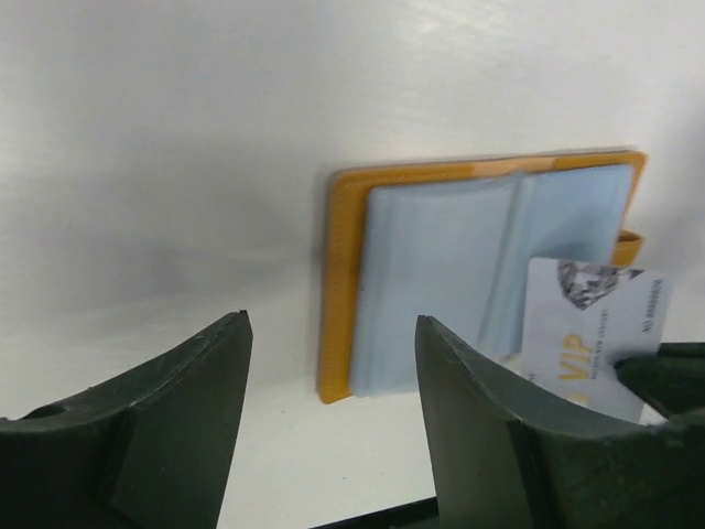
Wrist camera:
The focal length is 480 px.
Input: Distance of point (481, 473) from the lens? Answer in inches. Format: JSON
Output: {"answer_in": 2.9}
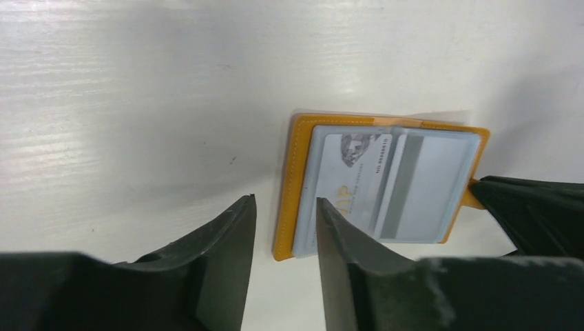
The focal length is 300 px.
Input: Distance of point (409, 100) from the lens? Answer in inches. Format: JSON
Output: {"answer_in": 8.2}
